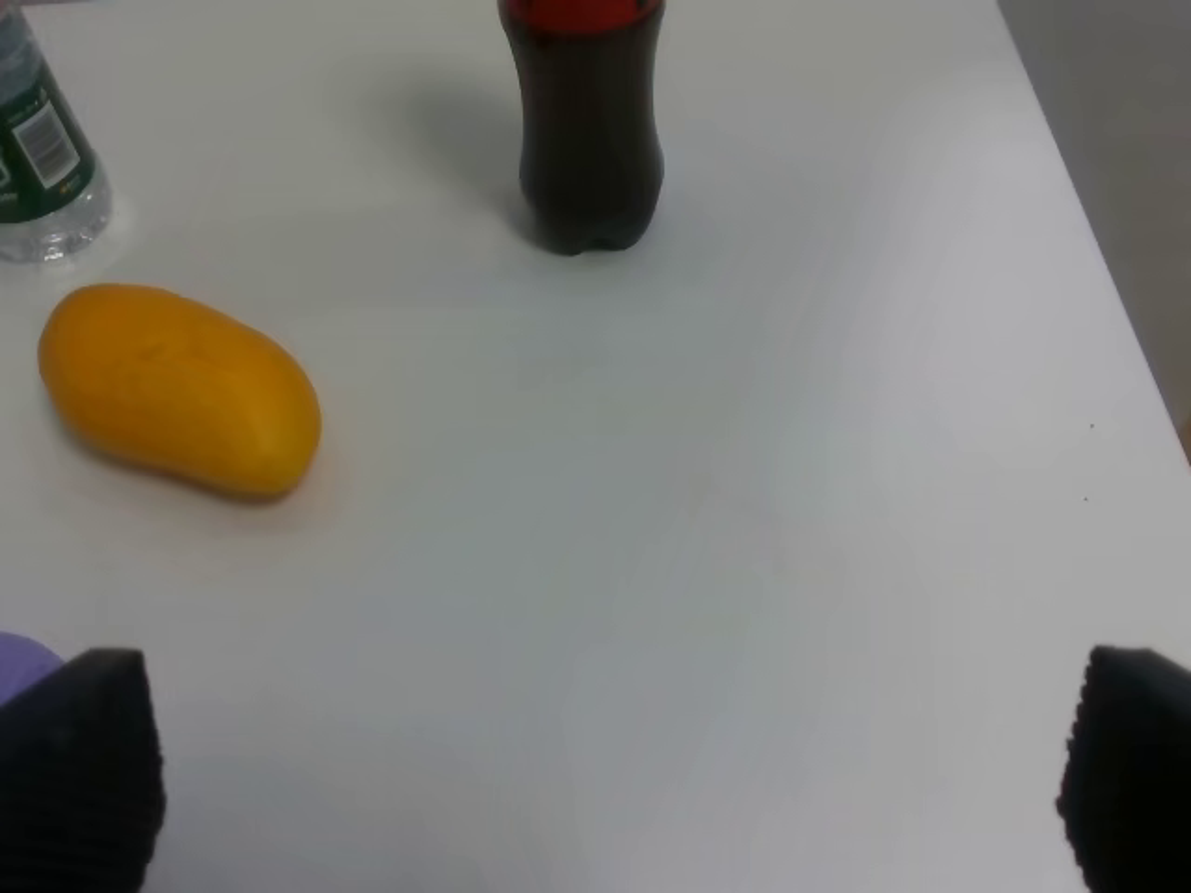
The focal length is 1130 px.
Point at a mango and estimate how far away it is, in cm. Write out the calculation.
Position in the image: (168, 386)
Endpoints: (39, 341), (318, 434)
Apparent span = sqrt((318 - 39)**2 + (434 - 341)**2) = 294 px
Real span ~ 10.7 cm
Depth = focal length * real span / apparent span = 1130 * 10.7 / 294 = 41.1 cm
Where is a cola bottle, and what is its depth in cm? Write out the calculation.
Position in the image: (585, 54)
Endpoints: (523, 127), (654, 127)
Apparent span = 654 - 523 = 131 px
Real span ~ 5.3 cm
Depth = focal length * real span / apparent span = 1130 * 5.3 / 131 = 45.7 cm
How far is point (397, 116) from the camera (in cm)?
57.4
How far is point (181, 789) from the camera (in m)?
0.368
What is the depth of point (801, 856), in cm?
35.4
